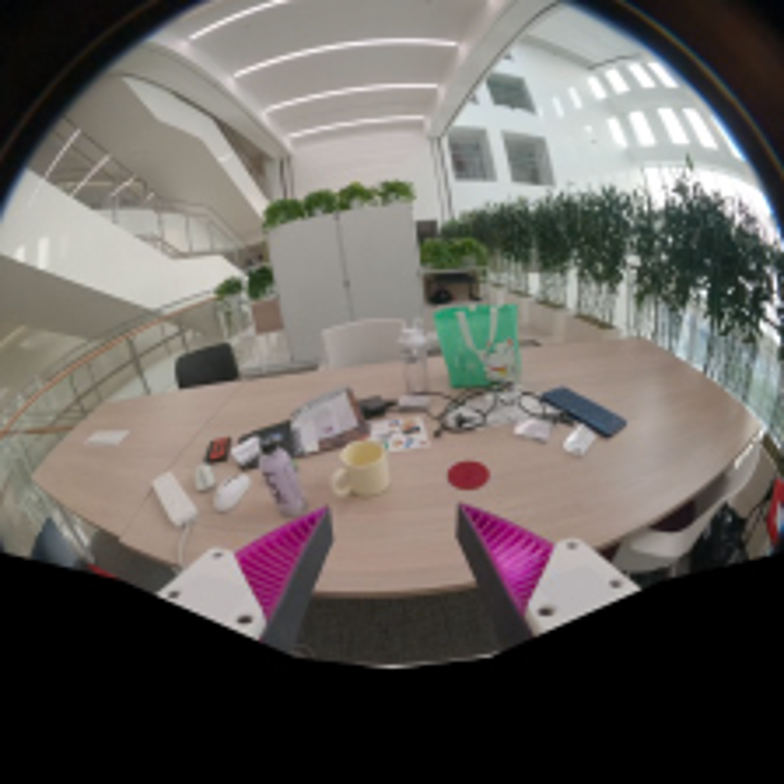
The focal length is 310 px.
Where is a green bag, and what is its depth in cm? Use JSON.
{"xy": [481, 348], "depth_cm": 93.9}
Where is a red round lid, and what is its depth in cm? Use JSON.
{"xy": [467, 474], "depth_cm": 63.7}
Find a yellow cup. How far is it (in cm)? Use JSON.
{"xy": [365, 467], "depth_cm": 58.1}
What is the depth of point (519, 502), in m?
0.534
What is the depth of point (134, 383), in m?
2.896
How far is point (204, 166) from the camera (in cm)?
359.5
